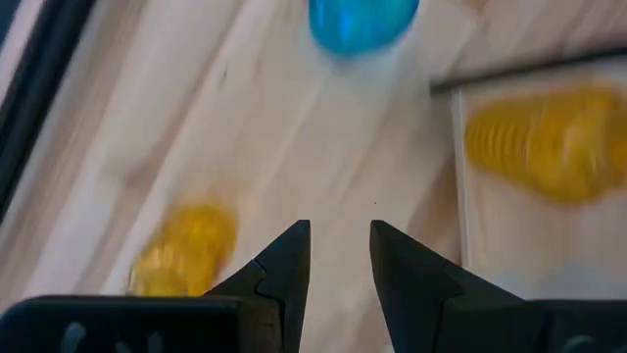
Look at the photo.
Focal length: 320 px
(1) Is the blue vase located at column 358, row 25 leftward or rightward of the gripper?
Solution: right
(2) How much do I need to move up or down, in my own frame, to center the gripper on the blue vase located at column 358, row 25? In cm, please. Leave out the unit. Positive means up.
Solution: 7.7
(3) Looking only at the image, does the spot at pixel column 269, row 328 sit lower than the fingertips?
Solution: yes
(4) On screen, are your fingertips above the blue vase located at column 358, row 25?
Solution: no
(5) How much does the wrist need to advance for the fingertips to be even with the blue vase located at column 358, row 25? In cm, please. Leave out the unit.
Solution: 11.1
